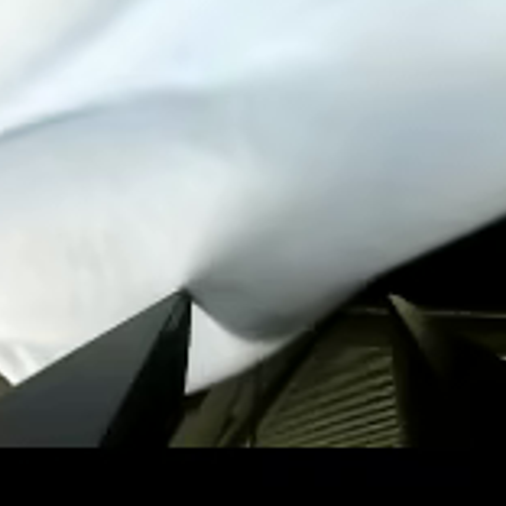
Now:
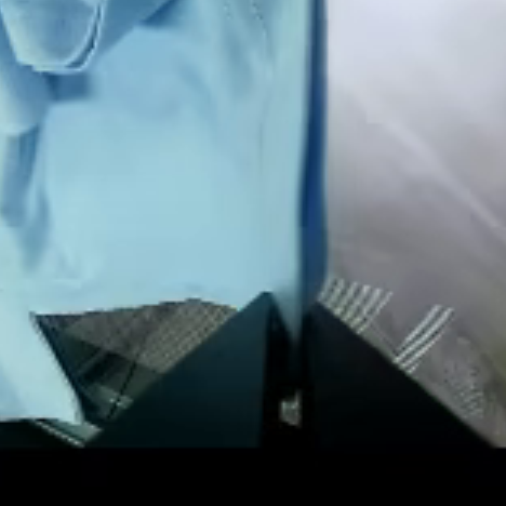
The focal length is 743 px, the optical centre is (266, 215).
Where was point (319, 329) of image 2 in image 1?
on the gripper
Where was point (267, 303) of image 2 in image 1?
on the gripper
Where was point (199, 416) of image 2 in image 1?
on the gripper
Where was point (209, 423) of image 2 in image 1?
on the gripper
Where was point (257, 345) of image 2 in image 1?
on the gripper
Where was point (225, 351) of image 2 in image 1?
on the gripper
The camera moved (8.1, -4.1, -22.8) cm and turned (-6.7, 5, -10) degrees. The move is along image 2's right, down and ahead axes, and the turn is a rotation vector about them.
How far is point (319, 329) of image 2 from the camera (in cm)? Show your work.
In image 1: it moves with the camera, so can't triangulate
Depth by eye ≈ 13.9 cm
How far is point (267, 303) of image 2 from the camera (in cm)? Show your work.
In image 1: it moves with the camera, so can't triangulate
Depth by eye ≈ 15.6 cm
